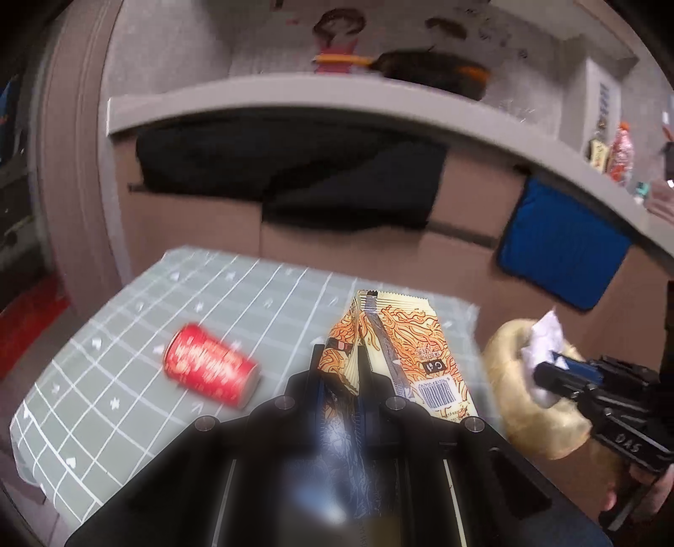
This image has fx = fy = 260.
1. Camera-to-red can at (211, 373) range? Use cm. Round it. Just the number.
20
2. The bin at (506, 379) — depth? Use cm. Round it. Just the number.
28
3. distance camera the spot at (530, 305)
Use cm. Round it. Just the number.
44
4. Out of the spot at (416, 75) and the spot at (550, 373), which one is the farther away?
spot at (416, 75)
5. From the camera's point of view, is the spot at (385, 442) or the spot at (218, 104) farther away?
spot at (218, 104)
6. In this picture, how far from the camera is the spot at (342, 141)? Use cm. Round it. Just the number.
36
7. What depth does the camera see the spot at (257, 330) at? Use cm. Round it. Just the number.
33
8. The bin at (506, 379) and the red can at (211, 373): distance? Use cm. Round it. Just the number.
35
